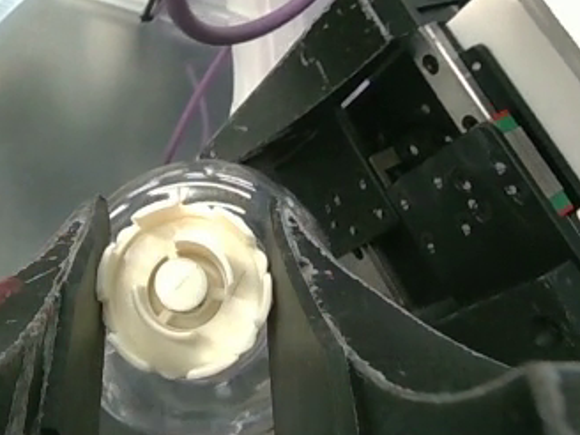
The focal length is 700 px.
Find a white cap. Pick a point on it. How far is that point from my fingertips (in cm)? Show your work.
Where the fingertips would meet: pixel (192, 220), depth ≈ 14.9 cm
White cap: pixel (184, 289), depth ≈ 12.4 cm
Ahead = object depth - fingertip depth = 12.4 - 14.9 = -2.5 cm
Right of the fingertips ≈ -0.1 cm
Down from the fingertips ≈ 0.9 cm
Straight-line distance = √(ahead² + right² + down²) = √((-2.5)² + (-0.1)² + 0.9²) = 2.7 cm
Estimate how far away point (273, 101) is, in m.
0.204
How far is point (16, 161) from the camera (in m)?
0.739
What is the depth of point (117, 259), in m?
0.127
